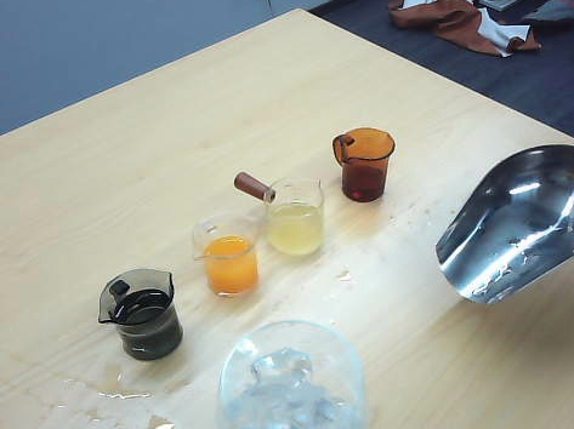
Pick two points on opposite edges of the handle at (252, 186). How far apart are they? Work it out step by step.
True span: about 4.7 cm
Opposite edges: (235, 177), (274, 197)
Apparent span = sqrt((274 - 235)^2 + (197 - 177)^2) = 44 px
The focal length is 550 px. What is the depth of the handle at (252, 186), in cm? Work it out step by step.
Distance from the camera = focal length * true span / apparent span = 550 * 4.7 / 44 = 58.8 cm
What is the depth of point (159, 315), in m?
0.454
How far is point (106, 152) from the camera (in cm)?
67.6
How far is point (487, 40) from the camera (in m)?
2.511
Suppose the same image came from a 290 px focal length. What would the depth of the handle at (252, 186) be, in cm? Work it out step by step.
Distance from the camera = focal length * true span / apparent span = 290 * 4.7 / 44 = 31.0 cm
